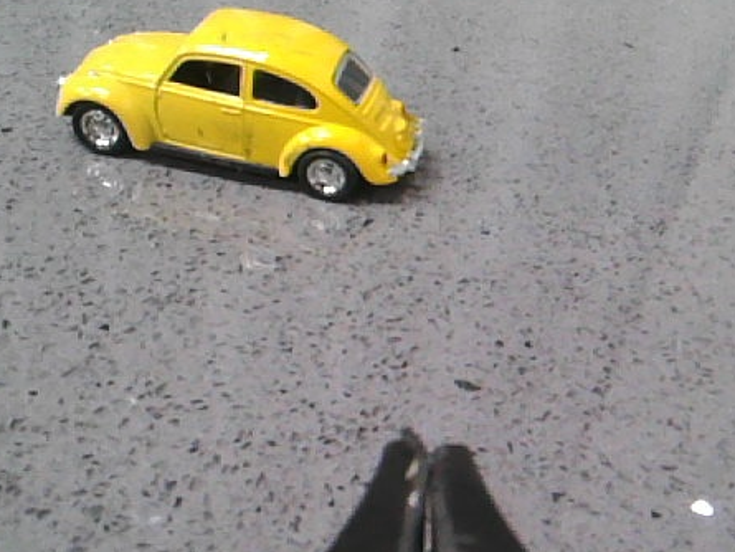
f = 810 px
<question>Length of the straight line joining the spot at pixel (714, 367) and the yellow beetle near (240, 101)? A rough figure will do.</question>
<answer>About 15 centimeters.</answer>
